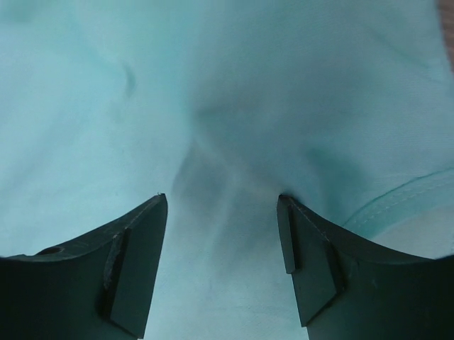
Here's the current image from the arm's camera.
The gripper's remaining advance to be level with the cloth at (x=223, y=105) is 1.3 inches.
